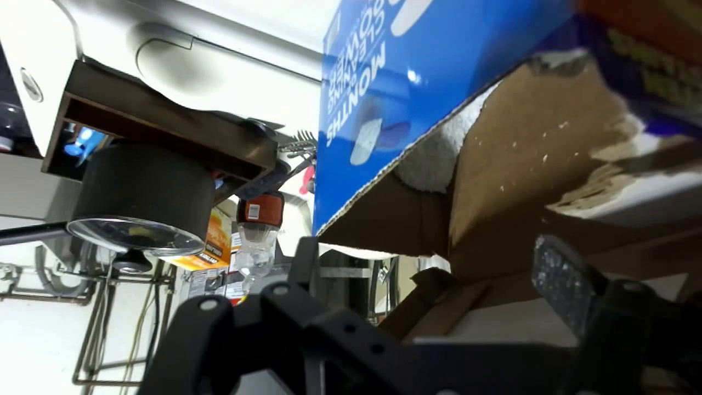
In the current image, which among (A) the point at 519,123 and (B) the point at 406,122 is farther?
(A) the point at 519,123

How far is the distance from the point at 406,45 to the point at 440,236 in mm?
226

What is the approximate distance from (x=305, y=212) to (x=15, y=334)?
1612mm

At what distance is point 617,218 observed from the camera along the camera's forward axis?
10.39 inches

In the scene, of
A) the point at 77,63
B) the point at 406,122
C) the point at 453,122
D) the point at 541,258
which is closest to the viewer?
the point at 541,258

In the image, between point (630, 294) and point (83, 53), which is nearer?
point (630, 294)

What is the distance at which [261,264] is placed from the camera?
84.9 centimetres

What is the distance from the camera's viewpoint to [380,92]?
0.260 metres

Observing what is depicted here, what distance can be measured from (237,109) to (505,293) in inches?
17.43

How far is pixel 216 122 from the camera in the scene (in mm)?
603

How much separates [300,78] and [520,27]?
412 millimetres

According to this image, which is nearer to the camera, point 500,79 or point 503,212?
point 500,79

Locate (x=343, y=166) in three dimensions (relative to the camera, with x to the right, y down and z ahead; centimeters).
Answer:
(-0.8, -2.6, 30.5)

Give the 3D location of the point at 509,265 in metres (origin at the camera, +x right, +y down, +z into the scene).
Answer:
(0.131, 0.055, 0.339)

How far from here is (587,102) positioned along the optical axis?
306 millimetres

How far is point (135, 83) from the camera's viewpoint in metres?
0.533

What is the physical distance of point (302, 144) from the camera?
679 mm

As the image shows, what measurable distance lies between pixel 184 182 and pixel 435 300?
1.382ft

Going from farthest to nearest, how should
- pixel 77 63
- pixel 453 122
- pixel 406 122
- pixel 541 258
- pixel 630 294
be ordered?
pixel 77 63, pixel 453 122, pixel 406 122, pixel 541 258, pixel 630 294

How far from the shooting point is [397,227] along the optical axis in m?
0.400

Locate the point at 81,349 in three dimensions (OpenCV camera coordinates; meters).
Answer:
(-1.196, 0.656, 1.769)

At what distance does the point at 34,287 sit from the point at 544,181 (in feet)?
7.080

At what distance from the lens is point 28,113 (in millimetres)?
726
